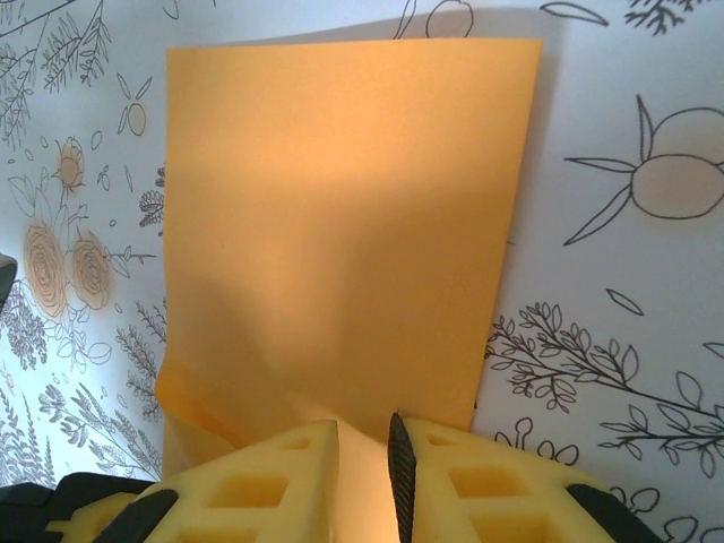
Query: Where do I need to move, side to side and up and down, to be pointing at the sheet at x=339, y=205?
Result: left by 6 mm / up by 45 mm
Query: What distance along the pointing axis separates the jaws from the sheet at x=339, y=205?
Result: 19 mm
